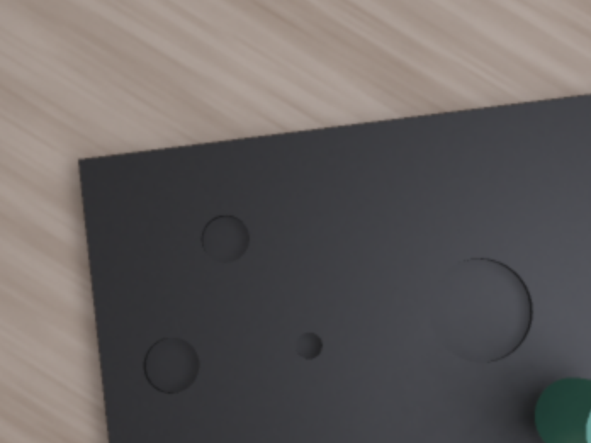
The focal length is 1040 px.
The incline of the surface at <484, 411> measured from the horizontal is 0°.
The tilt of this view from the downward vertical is 6°.
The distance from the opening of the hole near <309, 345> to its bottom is 0.006 m.
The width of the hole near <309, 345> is 0.009 m.
